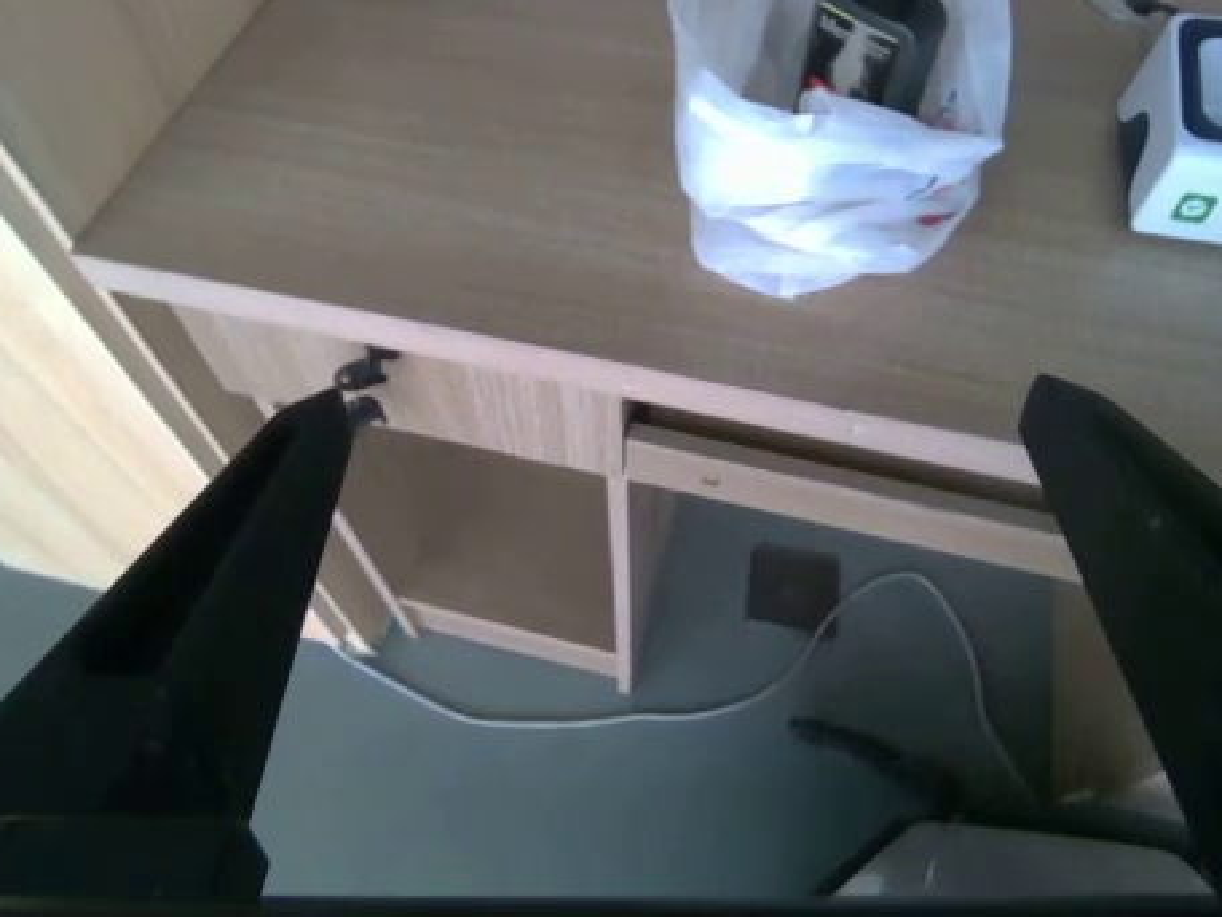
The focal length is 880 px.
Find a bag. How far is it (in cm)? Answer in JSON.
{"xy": [829, 189], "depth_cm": 39.2}
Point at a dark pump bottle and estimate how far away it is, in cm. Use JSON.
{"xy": [877, 33], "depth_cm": 40.6}
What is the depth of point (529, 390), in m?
0.47
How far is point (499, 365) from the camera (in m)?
0.45
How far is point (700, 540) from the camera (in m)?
1.06
